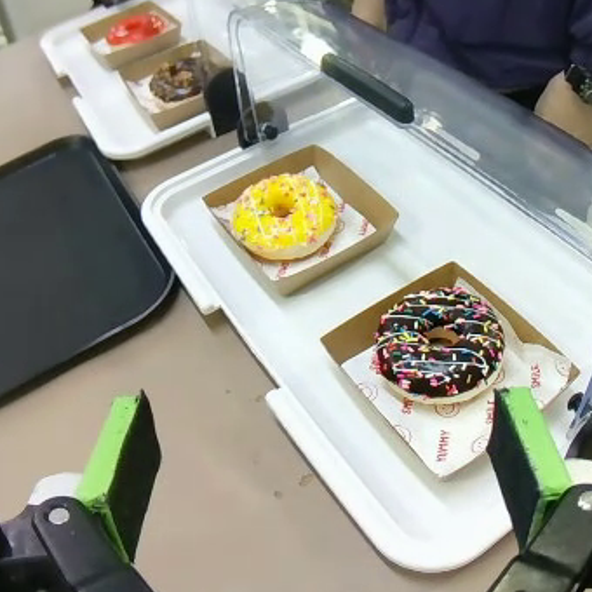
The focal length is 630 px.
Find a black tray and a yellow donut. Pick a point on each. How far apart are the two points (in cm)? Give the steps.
Black tray: at (39, 263), depth ≈ 57.7 cm
Yellow donut: at (286, 215), depth ≈ 55.9 cm
Offset across the image ≈ 26.3 cm
Depth offset = 57.7 - 55.9 = 1.8 cm
Total distance = sqrt(offset across the image^2 + depth offset^2) = sqrt(26.3^2 + 1.8^2) = 26.4 cm
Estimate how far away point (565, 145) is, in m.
0.379
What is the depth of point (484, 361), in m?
0.419
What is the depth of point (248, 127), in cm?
63.0
